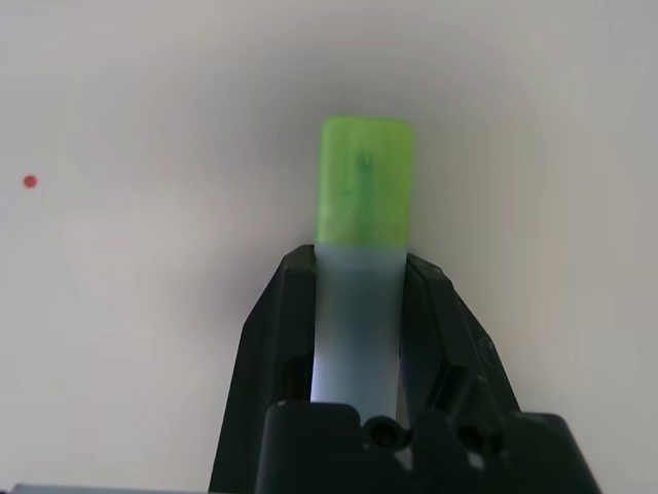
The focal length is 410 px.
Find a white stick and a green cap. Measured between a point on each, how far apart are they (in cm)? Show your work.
White stick: pixel (356, 319), depth ≈ 10.9 cm
Green cap: pixel (366, 182), depth ≈ 10.7 cm
Offset in the image plane ≈ 3.7 cm
Depth offset = 10.9 − 10.7 = 0.2 cm
Distance = √(offset in the image plane² + depth offset²) = √(3.7² + 0.2²) = 3.7 cm
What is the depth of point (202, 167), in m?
0.125
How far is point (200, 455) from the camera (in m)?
0.123
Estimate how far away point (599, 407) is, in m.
0.112
